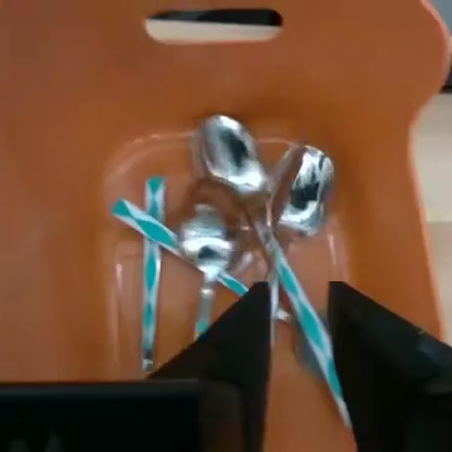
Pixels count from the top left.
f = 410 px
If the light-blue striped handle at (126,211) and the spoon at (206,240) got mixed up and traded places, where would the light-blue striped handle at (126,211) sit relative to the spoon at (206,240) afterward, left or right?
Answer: Right.
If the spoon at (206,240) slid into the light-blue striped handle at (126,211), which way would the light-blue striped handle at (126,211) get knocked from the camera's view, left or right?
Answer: Left.
